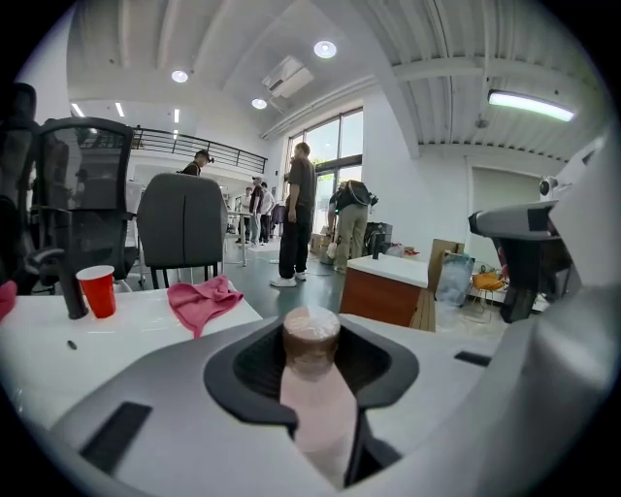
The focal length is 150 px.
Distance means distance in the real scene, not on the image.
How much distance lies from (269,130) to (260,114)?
3.164 feet

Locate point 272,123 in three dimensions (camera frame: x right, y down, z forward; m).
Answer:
(-1.684, -5.597, 5.426)

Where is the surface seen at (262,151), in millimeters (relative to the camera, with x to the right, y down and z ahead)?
(-2092, -4243, 5750)

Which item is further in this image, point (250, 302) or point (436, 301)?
point (436, 301)

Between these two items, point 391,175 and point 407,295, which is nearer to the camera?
point 407,295

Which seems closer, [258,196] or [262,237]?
[258,196]

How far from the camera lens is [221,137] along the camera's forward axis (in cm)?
433.4

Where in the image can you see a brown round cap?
(310, 342)

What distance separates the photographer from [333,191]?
4353mm

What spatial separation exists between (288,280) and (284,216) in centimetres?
67.9

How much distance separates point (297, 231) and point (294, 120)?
5.533m

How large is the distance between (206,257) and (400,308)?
1.018m

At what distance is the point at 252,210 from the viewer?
3.220 meters

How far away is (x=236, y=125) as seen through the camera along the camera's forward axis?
449.0 cm

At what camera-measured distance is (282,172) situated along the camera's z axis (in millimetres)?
5564

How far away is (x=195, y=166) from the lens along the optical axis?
60.08 inches

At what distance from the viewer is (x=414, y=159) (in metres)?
2.492

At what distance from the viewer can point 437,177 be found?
2252 mm
